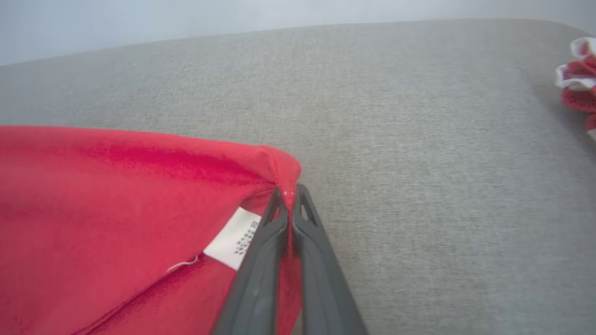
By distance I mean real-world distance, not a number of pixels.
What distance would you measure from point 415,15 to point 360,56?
272mm

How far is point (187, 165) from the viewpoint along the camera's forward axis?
0.148 meters

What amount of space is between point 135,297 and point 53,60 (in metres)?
0.366

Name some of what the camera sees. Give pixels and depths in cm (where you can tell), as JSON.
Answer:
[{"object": "small white care label", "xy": [232, 237]}, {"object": "garment", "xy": [140, 196], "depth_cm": 14.4}]

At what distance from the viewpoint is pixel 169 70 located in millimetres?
231

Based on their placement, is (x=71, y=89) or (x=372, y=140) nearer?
(x=372, y=140)

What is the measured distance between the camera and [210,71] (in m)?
0.224

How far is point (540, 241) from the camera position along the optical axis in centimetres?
12.4

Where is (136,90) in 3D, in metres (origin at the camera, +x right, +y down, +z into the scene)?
(-0.158, -0.092, 0.216)

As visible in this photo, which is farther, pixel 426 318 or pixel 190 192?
pixel 190 192

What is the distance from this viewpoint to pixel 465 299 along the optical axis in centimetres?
11.4

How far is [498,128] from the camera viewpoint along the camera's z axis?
16.3cm

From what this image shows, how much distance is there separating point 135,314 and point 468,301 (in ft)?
0.558

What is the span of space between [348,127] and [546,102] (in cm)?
16.6

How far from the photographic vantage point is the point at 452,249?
0.410 ft

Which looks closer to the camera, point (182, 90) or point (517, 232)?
point (517, 232)

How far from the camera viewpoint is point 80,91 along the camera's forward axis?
8.83 inches

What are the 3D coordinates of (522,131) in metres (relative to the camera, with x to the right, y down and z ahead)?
(0.165, -0.039, 0.161)
